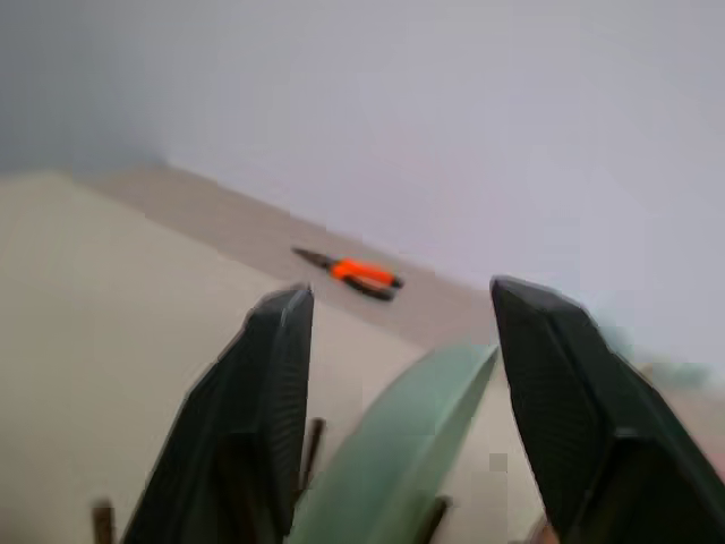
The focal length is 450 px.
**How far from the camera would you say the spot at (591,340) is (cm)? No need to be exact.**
7 centimeters.

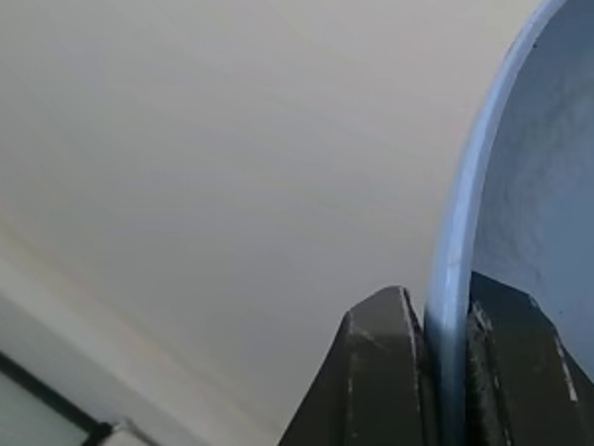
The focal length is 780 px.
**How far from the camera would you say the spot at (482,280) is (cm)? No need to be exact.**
8 centimeters.

